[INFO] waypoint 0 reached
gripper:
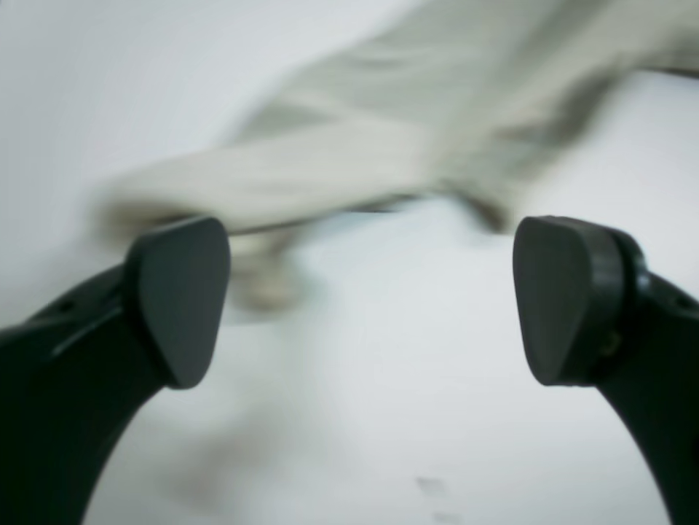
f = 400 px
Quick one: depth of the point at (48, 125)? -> 32.9 centimetres
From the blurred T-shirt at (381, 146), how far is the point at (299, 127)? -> 6.1 centimetres
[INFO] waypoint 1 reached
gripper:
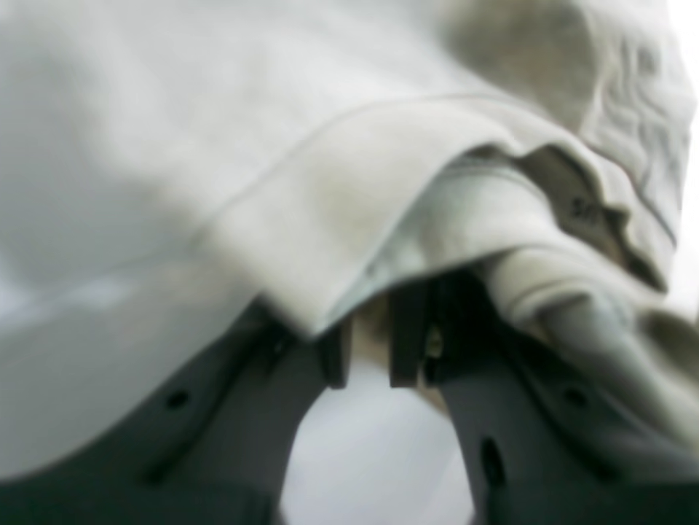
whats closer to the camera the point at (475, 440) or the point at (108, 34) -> the point at (475, 440)
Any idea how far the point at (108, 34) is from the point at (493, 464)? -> 13.5 centimetres
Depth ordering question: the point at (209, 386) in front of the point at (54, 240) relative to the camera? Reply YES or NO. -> YES
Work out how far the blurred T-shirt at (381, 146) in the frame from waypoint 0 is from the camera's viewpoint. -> 26.4 centimetres
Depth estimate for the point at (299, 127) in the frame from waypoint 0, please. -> 28.2 centimetres
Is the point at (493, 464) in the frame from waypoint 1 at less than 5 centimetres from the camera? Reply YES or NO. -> NO
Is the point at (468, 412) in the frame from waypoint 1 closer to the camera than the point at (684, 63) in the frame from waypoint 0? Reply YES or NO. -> YES
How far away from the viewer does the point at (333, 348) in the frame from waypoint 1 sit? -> 9.7 centimetres
